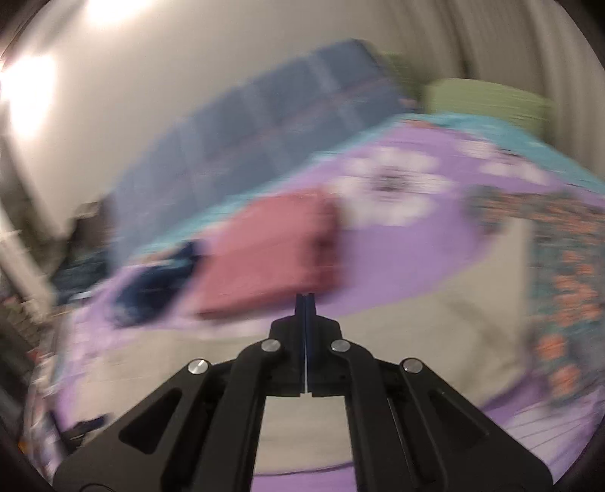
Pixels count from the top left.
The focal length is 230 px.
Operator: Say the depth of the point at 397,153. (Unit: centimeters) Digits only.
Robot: 47.9
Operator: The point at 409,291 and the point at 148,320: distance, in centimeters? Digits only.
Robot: 44.2
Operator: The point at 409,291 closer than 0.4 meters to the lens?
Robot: yep
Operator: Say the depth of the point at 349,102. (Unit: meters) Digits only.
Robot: 0.775
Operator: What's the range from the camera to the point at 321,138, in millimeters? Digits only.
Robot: 796
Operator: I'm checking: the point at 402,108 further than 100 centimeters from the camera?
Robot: nope
